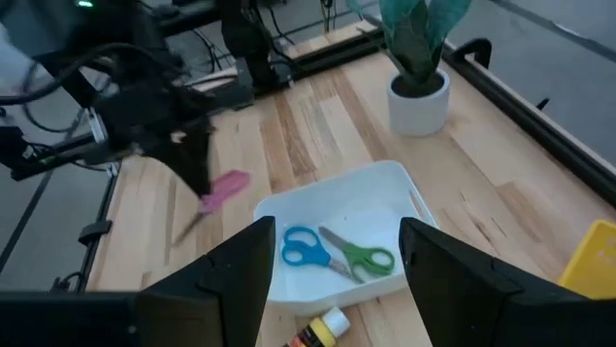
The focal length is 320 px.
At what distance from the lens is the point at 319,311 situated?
0.362 meters

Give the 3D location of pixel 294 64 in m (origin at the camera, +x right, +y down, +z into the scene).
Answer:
(-0.031, -0.252, 0.734)

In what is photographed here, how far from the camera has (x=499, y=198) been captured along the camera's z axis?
0.416 meters

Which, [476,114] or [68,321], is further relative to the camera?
[476,114]

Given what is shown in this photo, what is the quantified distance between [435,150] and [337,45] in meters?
0.395

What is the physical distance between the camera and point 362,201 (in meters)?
0.446

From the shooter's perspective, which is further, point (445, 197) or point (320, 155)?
point (320, 155)

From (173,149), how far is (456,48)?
1.836 ft

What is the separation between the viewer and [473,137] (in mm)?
494

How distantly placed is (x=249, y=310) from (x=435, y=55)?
0.452m

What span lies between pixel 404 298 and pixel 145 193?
49.9 centimetres

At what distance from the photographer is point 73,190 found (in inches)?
82.87

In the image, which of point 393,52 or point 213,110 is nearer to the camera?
point 213,110

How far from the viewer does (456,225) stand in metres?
0.408

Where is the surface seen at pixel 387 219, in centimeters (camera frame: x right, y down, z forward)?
(11.0, 6.3, 43.4)

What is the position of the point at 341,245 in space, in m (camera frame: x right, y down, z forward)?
(0.045, 0.096, 0.419)

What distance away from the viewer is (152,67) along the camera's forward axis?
0.296 m

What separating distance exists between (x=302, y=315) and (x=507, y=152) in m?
0.372

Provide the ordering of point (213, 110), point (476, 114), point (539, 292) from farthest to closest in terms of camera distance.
point (476, 114) > point (213, 110) > point (539, 292)

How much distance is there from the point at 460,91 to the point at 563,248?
31.9 cm

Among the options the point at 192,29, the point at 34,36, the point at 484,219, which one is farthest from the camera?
the point at 192,29

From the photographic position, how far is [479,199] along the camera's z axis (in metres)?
0.423

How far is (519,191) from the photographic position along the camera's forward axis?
0.415 meters
